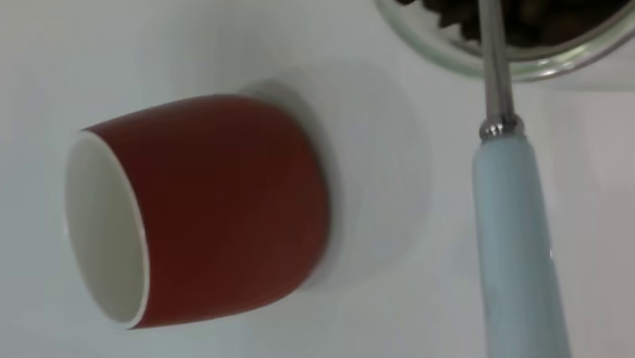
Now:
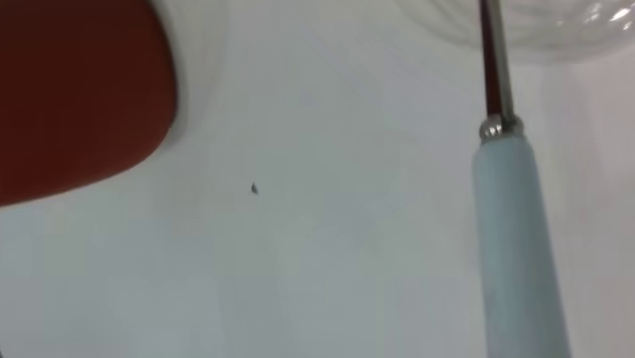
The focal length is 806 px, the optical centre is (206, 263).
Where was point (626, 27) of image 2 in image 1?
out of view
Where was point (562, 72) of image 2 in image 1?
out of view
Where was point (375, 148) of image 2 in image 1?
out of view
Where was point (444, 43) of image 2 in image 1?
out of view
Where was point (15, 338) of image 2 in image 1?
out of view
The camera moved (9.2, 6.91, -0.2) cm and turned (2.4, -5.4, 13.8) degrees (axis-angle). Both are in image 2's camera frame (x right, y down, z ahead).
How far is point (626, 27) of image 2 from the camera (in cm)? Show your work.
In image 1: out of view, so can't triangulate
Depth by eye ~ 17.6 cm
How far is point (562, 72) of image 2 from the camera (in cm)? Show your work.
In image 1: out of view, so can't triangulate
Depth by eye ~ 19.3 cm
